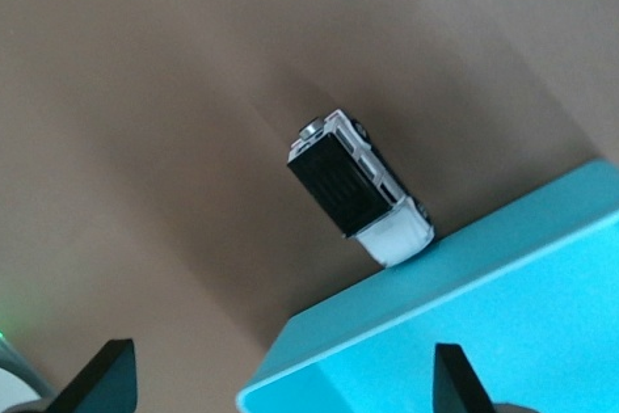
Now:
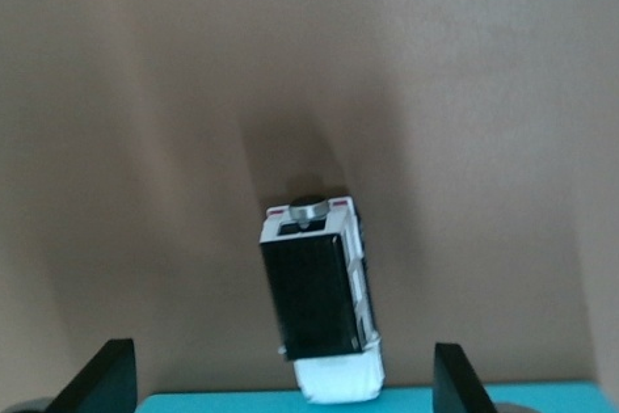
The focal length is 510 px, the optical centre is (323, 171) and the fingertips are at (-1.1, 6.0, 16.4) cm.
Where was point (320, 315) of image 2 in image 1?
[349, 194]
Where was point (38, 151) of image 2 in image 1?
[142, 185]
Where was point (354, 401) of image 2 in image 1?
[418, 252]
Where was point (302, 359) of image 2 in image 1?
[358, 234]
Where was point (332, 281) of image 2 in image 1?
[344, 167]
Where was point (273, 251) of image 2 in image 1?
[296, 165]
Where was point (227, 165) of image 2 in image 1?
[255, 132]
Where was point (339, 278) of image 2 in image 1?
[348, 163]
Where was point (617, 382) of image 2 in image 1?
[617, 151]
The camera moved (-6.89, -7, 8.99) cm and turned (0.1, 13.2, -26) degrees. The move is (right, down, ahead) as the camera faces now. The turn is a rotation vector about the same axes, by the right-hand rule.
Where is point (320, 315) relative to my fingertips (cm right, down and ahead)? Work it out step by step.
In image 1: (349, 194)
Lens distortion: small
Corrected for the turn = (349, 194) rotated by (-0.1, -13.2, 26) degrees = (221, 178)
Shift in y = 178 - 315 = -137 px
Pixels from centre = 178 - 171 = 7 px
Depth = (focal length · move down - pixels from centre · move ahead) / shift = (510 · (-7) - 7 · 8.99) / (-137) = (-3570 - 62.93) / (-137) = -3632.93 / (-137) = 26.5 cm
Right of the camera = (x - centre x) · depth / focal length = (320 - 323) · 26.5 / 510 = -0.2 cm
Down from the camera = (y - centre y) · depth / focal length = (315 - 171) · 26.5 / 510 = 7.5 cm
From the fingertips = (right, down, depth) - fingertips = (-0.2, 7.5, 26.5) - (-1.1, 6.0, 16.4) = (0.9, 1.5, 10.1) cm
Is that point where the fingertips would close? no
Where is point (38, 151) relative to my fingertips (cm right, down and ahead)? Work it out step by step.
In image 1: (142, 185)
Lens distortion: small
Corrected for the turn = (142, 185) rotated by (-0.1, -13.2, 26) degrees = (13, 69)
Shift in y = 69 - 151 = -82 px
Pixels from centre = 69 - 171 = -102 px
Depth = (focal length · move down - pixels from centre · move ahead) / shift = (510 · (-7) - (-102) · 8.99) / (-82) = (-3570 - (-916.98)) / (-82) = -2653.02 / (-82) = 32.4 cm
Right of the camera ≈ -18.3 cm
Down from the camera ≈ -1.3 cm
From the fingertips = (right, down, depth) - fingertips = (-18.3, -1.3, 32.4) - (-1.1, 6.0, 16.4) = (-17.2, -7.3, 16.0) cm
Is that point where the fingertips would close? no
